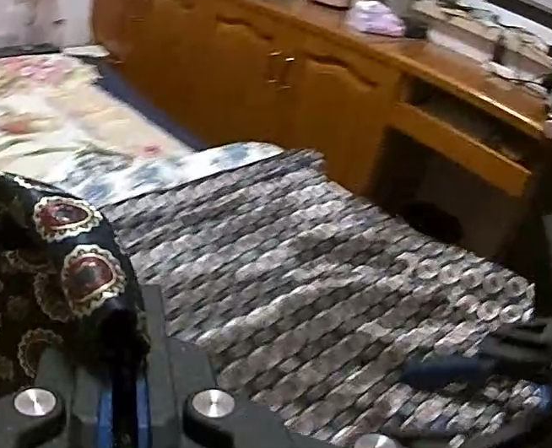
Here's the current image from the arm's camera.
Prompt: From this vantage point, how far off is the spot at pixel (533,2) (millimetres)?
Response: 1454mm

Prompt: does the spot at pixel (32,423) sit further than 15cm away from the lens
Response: No

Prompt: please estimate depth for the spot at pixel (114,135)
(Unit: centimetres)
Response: 111.3cm

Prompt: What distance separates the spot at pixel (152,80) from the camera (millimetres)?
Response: 1994mm

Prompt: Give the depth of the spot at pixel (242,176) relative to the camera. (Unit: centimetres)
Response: 47.8cm

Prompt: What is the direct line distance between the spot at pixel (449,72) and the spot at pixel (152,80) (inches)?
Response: 46.5in

